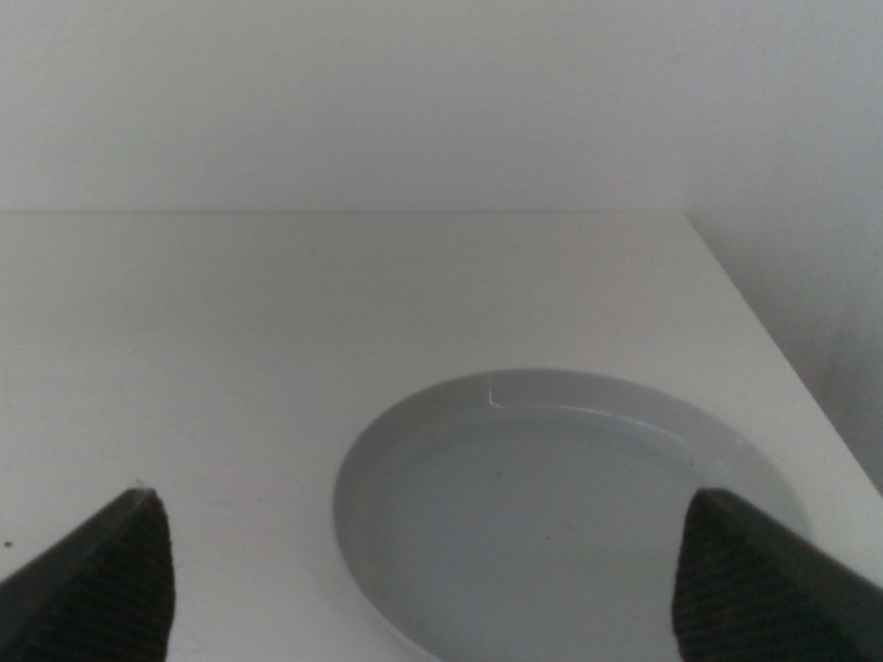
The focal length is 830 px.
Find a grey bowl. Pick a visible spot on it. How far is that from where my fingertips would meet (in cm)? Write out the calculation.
Where the fingertips would meet: pixel (419, 559), depth: about 11.9 cm
Grey bowl: pixel (574, 506), depth: about 35.3 cm
Ahead = object depth - fingertip depth = 35.3 - 11.9 = 23.4 cm
Right of the fingertips: about 8.0 cm
Down from the fingertips: about 4.0 cm
Total distance = sqrt(ahead^2 + right^2 + down^2) = sqrt(23.4^2 + 8.0^2 + 4.0^2) = 25.1 cm
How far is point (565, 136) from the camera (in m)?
0.597
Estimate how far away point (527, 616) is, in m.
0.302
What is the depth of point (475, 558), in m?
0.328
